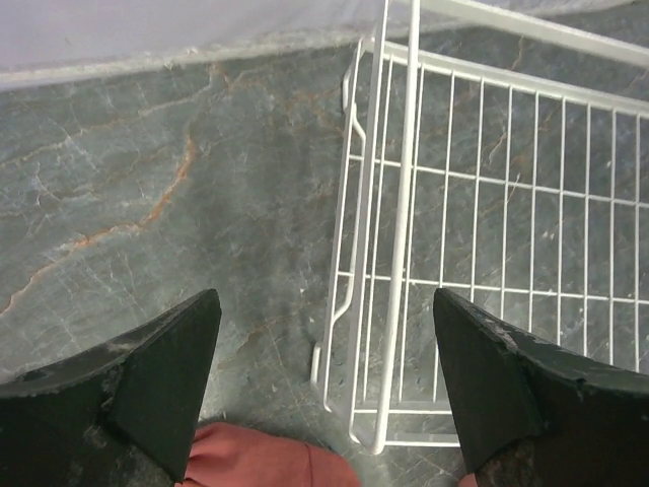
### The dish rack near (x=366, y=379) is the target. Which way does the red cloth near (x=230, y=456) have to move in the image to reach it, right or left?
Right.

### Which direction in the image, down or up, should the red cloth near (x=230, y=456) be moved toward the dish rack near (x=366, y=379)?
Up.

